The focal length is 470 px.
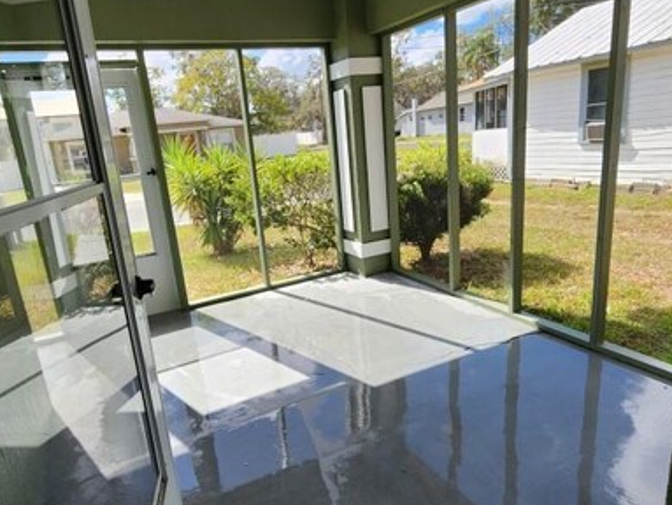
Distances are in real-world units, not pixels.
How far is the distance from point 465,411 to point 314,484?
935 millimetres

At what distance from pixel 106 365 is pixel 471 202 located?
343cm

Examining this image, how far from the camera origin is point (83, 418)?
1.08m

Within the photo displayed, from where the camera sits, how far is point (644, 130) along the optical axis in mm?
2717

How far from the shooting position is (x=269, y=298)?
4519 millimetres

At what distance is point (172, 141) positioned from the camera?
4.12 m

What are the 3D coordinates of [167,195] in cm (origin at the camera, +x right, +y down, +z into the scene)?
(-152, -51, 415)

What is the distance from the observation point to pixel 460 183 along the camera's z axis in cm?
405

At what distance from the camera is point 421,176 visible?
179 inches

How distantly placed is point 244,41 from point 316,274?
7.76 ft

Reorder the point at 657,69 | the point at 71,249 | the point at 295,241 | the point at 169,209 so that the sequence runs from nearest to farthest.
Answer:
the point at 71,249 < the point at 657,69 < the point at 169,209 < the point at 295,241

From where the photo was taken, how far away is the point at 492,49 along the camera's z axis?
3.48m

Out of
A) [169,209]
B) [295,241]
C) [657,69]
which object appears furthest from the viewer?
[295,241]

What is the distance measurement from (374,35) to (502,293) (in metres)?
2.57

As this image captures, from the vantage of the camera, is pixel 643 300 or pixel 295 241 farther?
pixel 295 241

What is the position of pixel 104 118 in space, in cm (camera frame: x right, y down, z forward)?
(-59, -34, 116)

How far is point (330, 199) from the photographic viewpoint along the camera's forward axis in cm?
498

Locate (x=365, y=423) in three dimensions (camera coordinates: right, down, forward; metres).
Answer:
(0.15, 0.90, 2.49)

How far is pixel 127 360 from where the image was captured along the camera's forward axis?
1184 mm

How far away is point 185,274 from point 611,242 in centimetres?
340

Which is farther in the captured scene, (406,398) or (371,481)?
(406,398)

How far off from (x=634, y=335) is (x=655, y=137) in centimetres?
123
